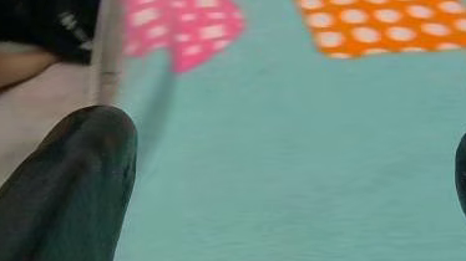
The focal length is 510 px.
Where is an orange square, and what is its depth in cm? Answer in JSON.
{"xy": [363, 11], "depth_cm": 41.3}
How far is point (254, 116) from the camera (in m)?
0.317
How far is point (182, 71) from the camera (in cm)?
34.9
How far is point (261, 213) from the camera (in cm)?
26.2
